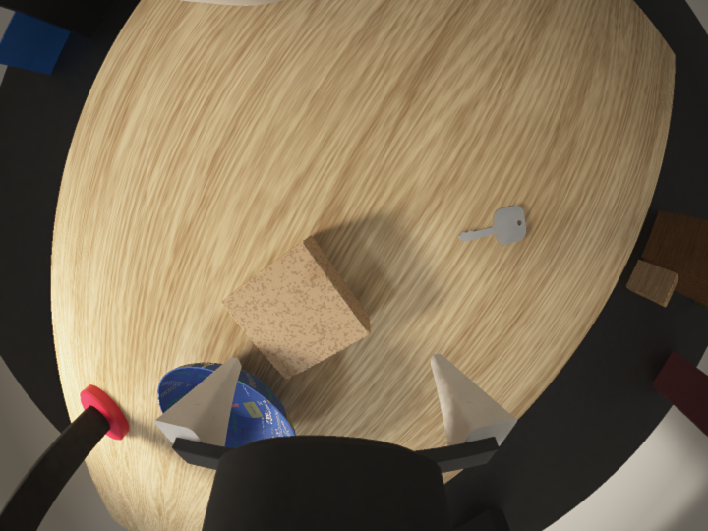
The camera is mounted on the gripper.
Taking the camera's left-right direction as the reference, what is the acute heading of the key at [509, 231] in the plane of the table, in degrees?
15
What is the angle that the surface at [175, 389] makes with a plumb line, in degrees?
31
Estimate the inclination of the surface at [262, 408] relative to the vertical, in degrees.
90
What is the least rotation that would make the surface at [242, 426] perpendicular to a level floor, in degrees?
41
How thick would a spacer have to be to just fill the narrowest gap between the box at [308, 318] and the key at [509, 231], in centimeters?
8.3
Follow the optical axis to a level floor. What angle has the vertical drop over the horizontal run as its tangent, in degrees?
76
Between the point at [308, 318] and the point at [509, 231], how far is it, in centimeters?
15.2
